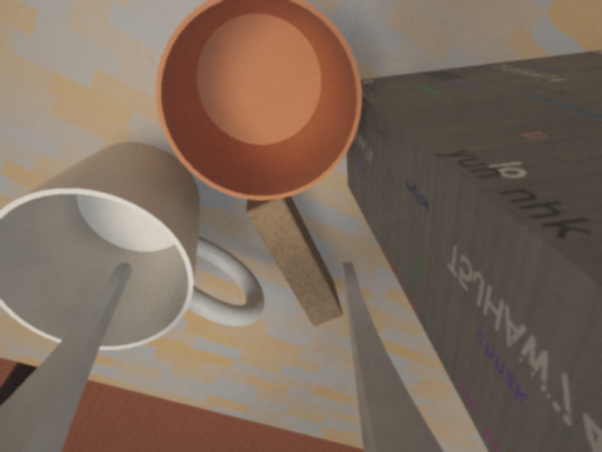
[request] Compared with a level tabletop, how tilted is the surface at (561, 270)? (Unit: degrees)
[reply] Around 90°
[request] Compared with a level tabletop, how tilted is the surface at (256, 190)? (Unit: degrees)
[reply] Around 88°
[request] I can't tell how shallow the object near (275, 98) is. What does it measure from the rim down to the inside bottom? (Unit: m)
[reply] Around 0.052 metres
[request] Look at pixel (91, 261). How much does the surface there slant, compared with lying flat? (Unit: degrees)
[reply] Around 85°
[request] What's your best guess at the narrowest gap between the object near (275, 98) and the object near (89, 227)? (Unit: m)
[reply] Around 0.016 metres
